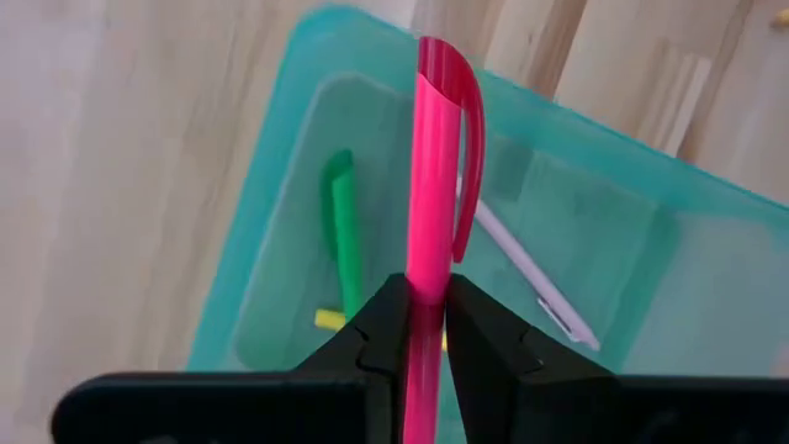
How should I move — left/right, up/down — so the gripper aims at the pink pen at [432, 185]?
a. left 0.1 inches; down 1.2 inches b. left 0.1 inches; up 1.2 inches
b. left 0.1 inches; up 1.2 inches
gripper has to go left to reach the green pen at [344, 234]?
a. No b. Yes
b. Yes
How much do the fingers need to go left or right to get in line with the silver-grey pen at [524, 270]?
a. right 2.5 inches b. left 2.5 inches
a. right 2.5 inches
how far forward must the claw go to be level with the silver-grey pen at [524, 270]
a. 4.4 inches b. 2.0 inches
a. 4.4 inches
What advance is still needed to bring the fingertips level with the green pen at [344, 234]?
a. 2.4 inches b. 5.9 inches c. 3.8 inches
c. 3.8 inches
